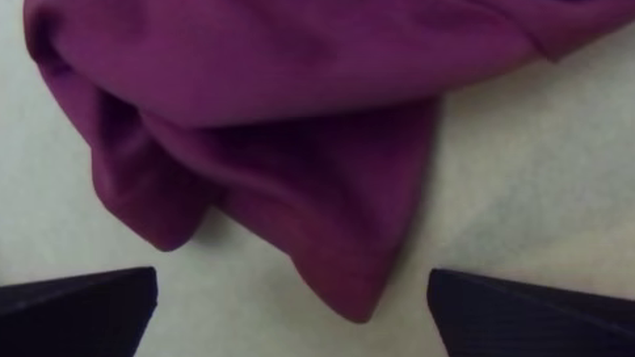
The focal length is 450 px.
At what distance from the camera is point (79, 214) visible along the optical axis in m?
0.155

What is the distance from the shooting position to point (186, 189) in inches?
4.63

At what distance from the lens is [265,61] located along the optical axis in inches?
3.46

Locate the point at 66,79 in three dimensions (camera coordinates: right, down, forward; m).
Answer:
(-0.066, -0.026, 0.104)

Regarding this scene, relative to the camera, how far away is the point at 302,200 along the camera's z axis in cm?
10.6

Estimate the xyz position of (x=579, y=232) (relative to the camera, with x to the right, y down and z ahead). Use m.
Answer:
(0.071, 0.015, 0.107)

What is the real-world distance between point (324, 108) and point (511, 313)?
2.10 inches

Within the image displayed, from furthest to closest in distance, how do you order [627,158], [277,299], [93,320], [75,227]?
1. [75,227]
2. [277,299]
3. [627,158]
4. [93,320]

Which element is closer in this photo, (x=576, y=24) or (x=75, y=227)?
(x=576, y=24)

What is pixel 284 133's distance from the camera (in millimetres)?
108

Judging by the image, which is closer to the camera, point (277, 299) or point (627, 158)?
point (627, 158)

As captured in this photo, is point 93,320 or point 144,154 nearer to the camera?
point 93,320

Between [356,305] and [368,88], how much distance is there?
6.1 centimetres

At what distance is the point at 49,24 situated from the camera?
0.097 metres

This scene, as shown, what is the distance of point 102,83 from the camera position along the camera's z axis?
9.6cm

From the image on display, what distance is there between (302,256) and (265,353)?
0.047 meters

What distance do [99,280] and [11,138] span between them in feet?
0.412

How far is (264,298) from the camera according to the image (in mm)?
137

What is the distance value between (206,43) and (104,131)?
37 mm

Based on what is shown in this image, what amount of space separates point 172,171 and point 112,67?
31 millimetres

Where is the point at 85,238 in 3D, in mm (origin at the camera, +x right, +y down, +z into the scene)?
(-88, 23, 156)

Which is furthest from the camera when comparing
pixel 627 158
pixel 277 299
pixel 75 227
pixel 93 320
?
pixel 75 227

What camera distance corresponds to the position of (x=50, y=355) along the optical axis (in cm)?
6.2
